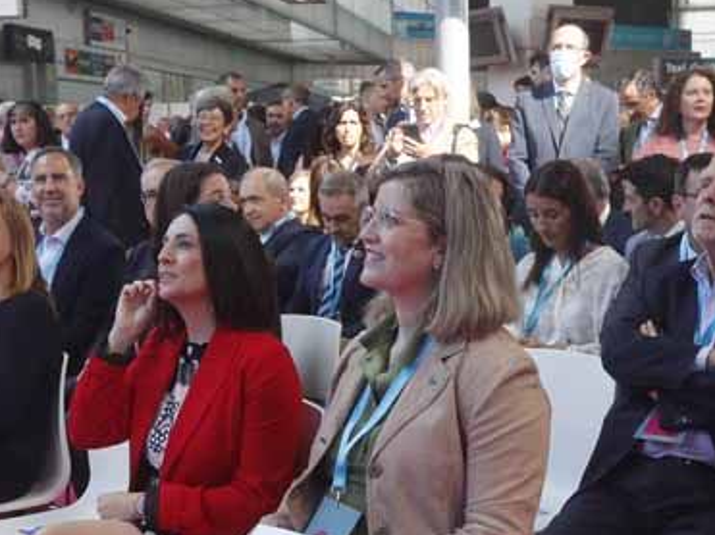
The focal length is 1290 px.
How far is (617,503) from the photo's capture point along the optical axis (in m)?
2.82

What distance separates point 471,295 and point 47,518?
1.49 m

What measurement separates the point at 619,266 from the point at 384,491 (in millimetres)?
1836

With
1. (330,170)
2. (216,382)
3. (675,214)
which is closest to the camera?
(216,382)

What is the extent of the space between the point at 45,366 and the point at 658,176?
224 centimetres

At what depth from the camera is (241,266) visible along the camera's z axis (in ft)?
8.67

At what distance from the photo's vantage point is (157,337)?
282 centimetres

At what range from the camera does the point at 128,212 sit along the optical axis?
5770mm

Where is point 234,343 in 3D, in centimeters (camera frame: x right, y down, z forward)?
(-25, 15, 259)

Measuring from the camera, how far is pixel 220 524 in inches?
96.6

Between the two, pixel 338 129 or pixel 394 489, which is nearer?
pixel 394 489

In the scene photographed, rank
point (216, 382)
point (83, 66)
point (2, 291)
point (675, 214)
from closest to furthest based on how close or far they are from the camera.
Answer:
point (216, 382), point (2, 291), point (675, 214), point (83, 66)

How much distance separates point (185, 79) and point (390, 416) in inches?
916

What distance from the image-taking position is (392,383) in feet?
7.39

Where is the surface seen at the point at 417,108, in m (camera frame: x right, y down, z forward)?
(0.23, -0.61, 4.97)

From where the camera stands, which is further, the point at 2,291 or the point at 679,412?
the point at 2,291

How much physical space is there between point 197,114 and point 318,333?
3182 millimetres

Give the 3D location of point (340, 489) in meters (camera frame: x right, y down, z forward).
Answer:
(-0.03, 0.40, 2.27)

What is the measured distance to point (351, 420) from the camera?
230 centimetres

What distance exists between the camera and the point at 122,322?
2.81 m

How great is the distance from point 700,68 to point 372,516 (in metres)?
3.70

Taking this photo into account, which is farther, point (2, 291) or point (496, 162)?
point (496, 162)

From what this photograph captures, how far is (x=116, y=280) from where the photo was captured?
425 cm
